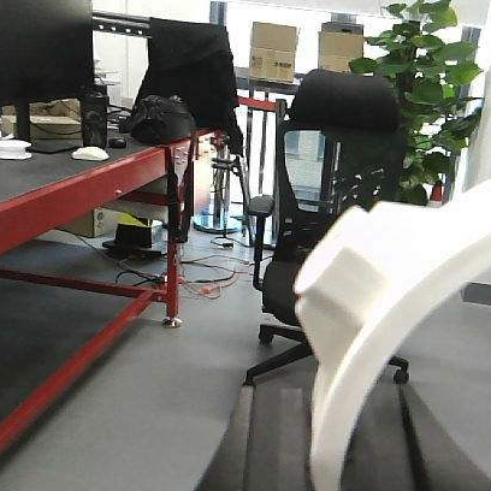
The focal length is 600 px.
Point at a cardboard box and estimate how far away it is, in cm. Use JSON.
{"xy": [272, 41], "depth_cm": 320.9}
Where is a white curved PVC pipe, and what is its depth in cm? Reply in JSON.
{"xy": [390, 261], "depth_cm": 8.2}
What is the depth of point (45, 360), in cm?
216.6
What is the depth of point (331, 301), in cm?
8.5
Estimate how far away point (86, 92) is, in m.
1.863
